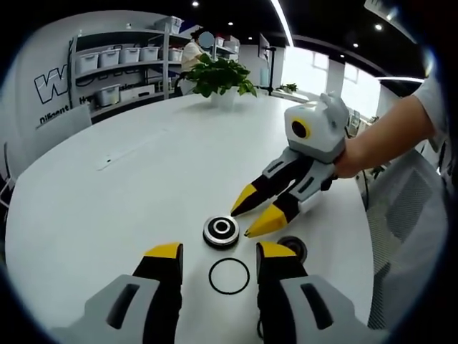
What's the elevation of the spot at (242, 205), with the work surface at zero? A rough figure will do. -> 2 centimetres.
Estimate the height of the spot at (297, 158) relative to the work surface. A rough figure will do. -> 8 centimetres.
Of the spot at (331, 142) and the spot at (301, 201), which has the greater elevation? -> The spot at (331, 142).
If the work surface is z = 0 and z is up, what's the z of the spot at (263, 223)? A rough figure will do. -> 4 centimetres.
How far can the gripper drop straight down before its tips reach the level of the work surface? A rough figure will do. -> 5 centimetres.
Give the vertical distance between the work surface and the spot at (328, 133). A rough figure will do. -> 13 centimetres.
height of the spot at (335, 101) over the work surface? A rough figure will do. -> 17 centimetres.
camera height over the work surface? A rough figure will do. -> 17 centimetres.
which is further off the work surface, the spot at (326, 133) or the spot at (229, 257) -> The spot at (326, 133).
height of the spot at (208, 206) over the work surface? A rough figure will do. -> 0 centimetres.
